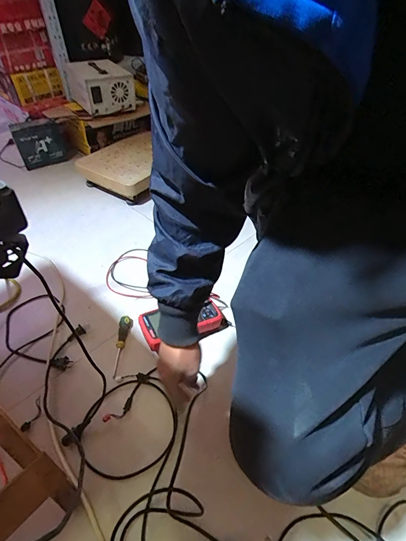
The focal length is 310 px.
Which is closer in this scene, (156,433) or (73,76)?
(156,433)

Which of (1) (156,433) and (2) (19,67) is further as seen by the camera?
(2) (19,67)

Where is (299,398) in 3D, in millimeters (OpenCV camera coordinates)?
(92, 123, 293)

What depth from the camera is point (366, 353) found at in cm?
30.8

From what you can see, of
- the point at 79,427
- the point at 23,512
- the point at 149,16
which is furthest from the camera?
the point at 79,427

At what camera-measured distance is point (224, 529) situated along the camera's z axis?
488 mm

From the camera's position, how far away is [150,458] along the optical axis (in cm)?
56.7

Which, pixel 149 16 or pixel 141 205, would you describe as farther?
pixel 141 205

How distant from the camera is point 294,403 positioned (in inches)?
11.49

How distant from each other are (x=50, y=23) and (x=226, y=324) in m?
1.358

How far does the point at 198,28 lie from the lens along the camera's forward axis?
0.593ft

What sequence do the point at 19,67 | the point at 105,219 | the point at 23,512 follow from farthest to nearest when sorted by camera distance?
the point at 19,67 > the point at 105,219 > the point at 23,512

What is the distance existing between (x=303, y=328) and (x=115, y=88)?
1.262 m

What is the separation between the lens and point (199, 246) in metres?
0.429

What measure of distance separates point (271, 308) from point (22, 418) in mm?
560

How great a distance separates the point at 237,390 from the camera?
0.319 meters

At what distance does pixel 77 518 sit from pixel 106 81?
1324mm

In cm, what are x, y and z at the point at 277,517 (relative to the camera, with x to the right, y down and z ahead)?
(12.2, 40.4, 49.8)

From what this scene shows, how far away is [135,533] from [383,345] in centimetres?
46.6

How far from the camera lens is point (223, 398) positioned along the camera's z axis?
2.111 feet

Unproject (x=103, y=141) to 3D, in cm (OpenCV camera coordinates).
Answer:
(-43.5, -56.2, 133.4)

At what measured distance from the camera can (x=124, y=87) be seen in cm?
122.2

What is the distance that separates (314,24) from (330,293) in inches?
8.70
